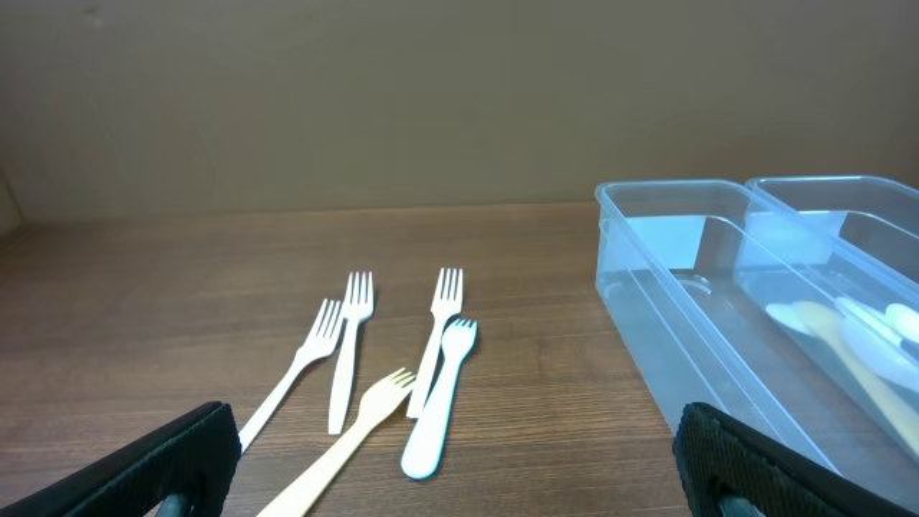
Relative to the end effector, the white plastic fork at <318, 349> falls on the left.
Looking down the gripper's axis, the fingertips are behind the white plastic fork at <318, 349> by 23.5 cm.
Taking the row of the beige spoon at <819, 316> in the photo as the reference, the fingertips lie below it.
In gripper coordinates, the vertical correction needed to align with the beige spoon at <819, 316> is 11.9 cm down.
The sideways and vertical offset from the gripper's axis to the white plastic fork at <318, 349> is 11.5 cm to the left and 15.8 cm down.
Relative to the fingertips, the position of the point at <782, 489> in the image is lower.
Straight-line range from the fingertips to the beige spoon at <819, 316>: 37.1 cm.
